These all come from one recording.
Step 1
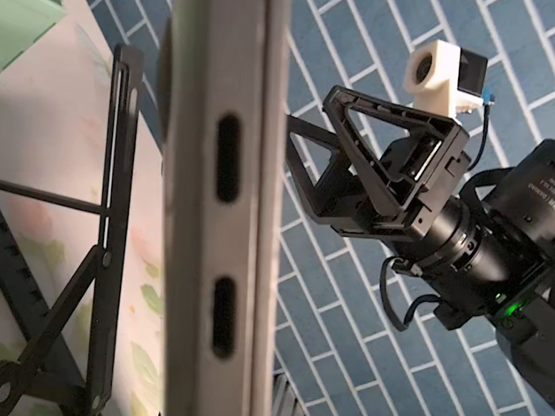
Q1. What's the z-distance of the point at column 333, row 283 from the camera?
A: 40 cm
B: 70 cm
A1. B

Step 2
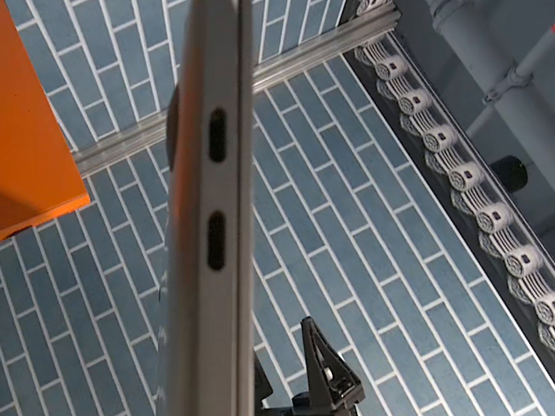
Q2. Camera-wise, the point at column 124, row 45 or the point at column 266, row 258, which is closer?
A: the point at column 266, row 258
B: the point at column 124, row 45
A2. B

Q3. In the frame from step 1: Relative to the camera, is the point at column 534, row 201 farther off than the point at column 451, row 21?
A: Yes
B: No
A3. B

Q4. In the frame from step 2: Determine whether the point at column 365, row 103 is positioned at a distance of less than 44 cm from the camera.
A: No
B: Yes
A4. A

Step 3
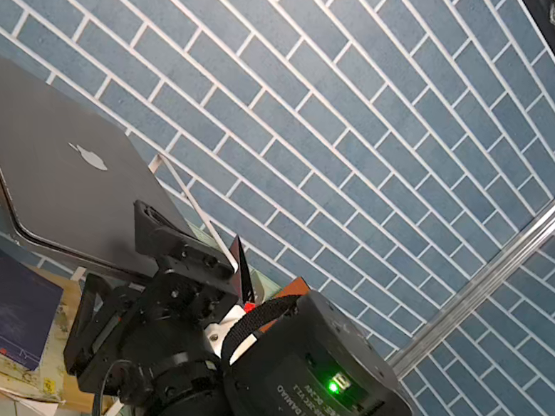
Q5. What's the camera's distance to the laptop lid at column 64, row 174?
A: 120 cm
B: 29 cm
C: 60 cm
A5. B

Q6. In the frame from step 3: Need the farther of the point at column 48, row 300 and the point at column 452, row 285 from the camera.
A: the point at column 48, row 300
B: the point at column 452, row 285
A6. B

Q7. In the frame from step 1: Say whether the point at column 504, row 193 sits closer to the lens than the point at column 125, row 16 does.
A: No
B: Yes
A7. B

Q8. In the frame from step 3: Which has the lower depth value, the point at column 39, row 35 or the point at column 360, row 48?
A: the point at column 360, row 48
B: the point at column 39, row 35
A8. B

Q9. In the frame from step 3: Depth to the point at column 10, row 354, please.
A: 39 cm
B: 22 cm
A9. A

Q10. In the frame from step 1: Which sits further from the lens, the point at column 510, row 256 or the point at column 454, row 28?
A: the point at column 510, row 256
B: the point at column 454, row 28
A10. B

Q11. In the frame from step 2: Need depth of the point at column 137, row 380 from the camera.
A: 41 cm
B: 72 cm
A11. B

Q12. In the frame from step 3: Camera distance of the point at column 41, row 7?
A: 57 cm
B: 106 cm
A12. A

